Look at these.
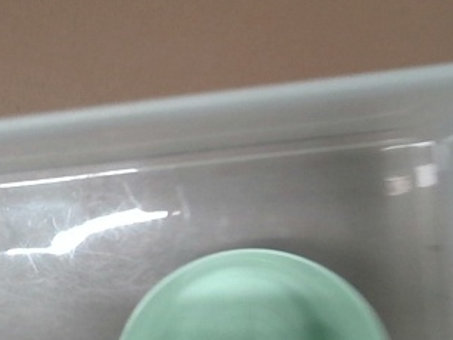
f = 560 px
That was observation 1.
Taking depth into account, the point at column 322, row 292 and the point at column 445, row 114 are 10.0 cm apart.
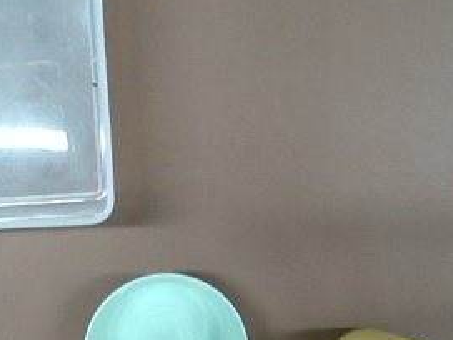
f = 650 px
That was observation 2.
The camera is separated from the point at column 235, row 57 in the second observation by 50.2 cm.
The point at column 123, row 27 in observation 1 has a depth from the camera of 27.9 cm.
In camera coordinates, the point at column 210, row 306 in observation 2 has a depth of 49.1 cm.
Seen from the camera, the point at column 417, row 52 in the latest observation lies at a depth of 51.7 cm.
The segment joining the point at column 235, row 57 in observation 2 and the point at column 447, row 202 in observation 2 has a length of 19.9 cm.
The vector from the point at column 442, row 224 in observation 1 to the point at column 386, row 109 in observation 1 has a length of 8.1 cm.
